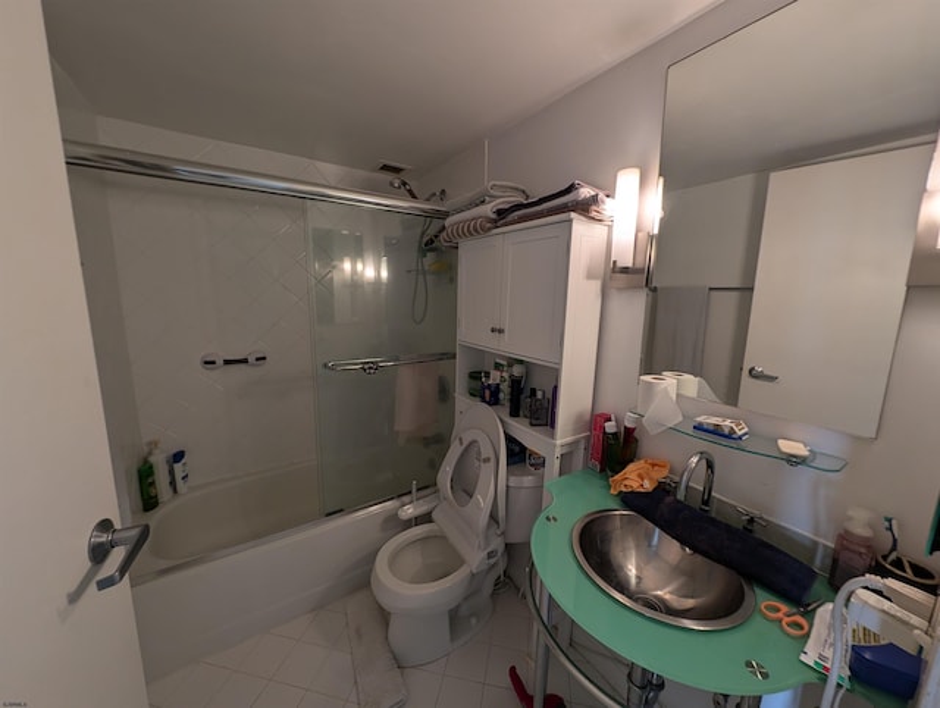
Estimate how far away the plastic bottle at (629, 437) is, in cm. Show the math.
Edge pixels: (631, 412), (626, 466)
Physical size across the view ~ 19.4 cm
Size in the image = sqrt((631 - 626)**2 + (466 - 412)**2) = 54 px
Focal length ~ 350 px
Depth = focal length * physical size / size in the image = 350 * 19.4 / 54 = 125.7 cm
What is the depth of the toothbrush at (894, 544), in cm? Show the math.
Edge pixels: (888, 516), (891, 561)
Physical size across the view ~ 9.8 cm
Size in the image = sqrt((891 - 888)**2 + (561 - 516)**2) = 45 px
Depth = focal length * physical size / size in the image = 350 * 9.8 / 45 = 76.2 cm
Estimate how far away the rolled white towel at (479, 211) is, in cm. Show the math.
Edge pixels: (445, 226), (520, 199)
Physical size across the view ~ 32.5 cm
Size in the image = sqrt((520 - 445)**2 + (226 - 199)**2) = 80 px
Depth = focal length * physical size / size in the image = 350 * 32.5 / 80 = 142.2 cm
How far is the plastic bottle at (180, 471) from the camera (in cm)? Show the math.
Edge pixels: (177, 449), (180, 494)
Physical size across the view ~ 24.2 cm
Size in the image = sqrt((180 - 177)**2 + (494 - 449)**2) = 45 px
Depth = focal length * physical size / size in the image = 350 * 24.2 / 45 = 188.2 cm
